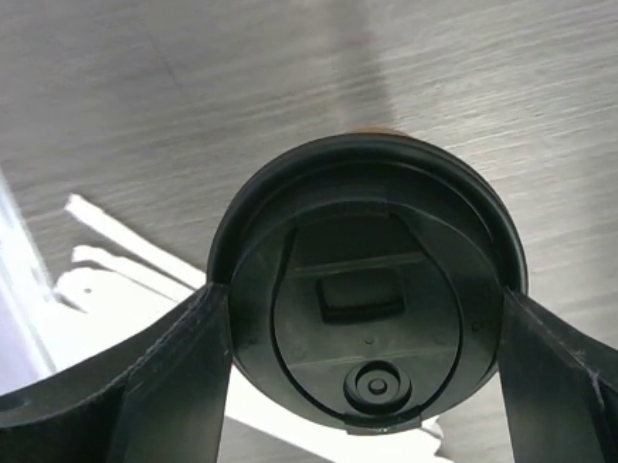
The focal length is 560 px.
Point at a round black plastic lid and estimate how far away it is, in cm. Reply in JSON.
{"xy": [366, 254], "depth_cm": 13.3}
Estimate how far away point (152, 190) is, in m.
0.32
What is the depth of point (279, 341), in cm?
14.1
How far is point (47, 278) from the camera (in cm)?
33.2
